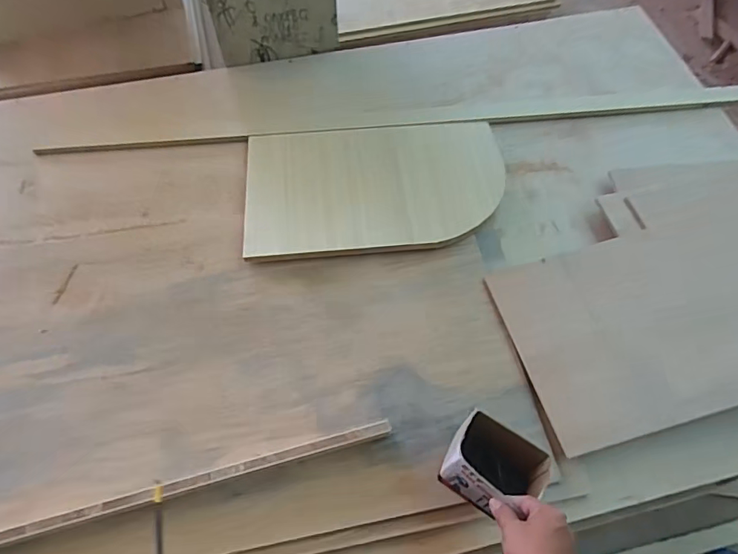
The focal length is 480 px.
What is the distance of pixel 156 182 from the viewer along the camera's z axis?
1.090 m

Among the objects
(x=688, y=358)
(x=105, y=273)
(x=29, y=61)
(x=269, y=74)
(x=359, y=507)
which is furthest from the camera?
(x=29, y=61)

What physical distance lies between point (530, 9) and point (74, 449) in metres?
2.027

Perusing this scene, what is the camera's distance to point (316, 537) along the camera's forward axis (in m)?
0.769

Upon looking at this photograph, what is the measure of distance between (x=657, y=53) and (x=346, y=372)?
1.105m

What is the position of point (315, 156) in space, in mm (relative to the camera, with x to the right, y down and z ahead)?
(-121, -272, 1093)

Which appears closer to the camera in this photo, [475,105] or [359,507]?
[359,507]

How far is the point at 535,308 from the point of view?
93.8 centimetres

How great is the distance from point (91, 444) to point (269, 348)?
331 mm

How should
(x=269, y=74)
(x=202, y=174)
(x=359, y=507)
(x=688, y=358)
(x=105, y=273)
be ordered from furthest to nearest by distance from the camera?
(x=269, y=74) > (x=202, y=174) > (x=105, y=273) > (x=688, y=358) > (x=359, y=507)

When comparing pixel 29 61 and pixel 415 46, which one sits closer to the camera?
pixel 415 46

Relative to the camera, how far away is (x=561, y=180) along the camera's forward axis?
1.118 metres

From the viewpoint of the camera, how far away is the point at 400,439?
822mm

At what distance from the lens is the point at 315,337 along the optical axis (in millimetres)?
892

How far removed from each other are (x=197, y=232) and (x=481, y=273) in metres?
0.595

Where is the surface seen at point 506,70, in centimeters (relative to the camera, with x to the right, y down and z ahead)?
(36.0, -54.3, 127.4)

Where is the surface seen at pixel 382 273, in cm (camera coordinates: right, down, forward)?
(2.7, -0.7, 95.9)

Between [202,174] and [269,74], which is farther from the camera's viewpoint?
[269,74]

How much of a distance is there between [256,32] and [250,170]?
0.392 metres

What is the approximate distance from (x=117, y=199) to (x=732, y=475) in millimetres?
1310

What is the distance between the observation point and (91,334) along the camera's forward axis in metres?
0.905

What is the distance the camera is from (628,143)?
1118 mm

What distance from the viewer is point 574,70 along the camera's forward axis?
1.231 m
